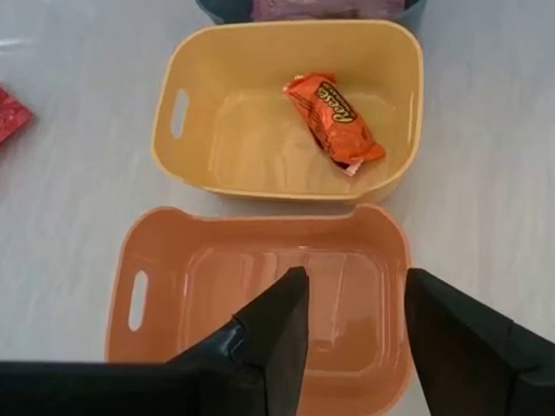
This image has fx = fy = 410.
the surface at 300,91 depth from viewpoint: 0.269 m
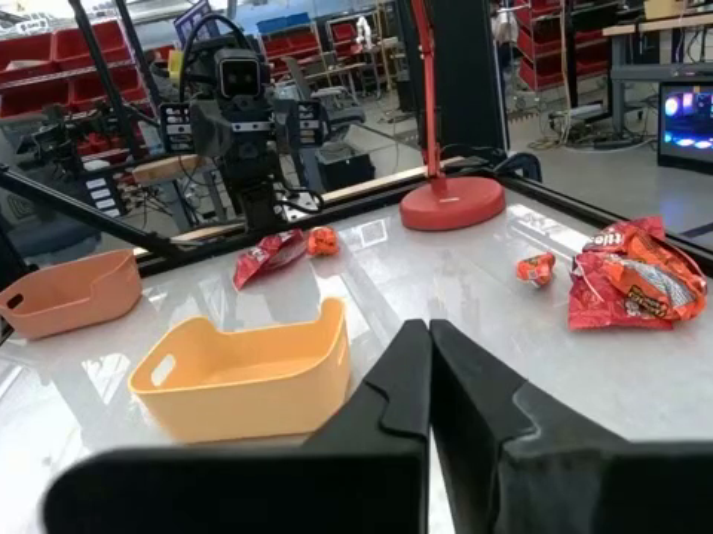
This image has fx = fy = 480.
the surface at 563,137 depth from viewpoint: 3.971 m
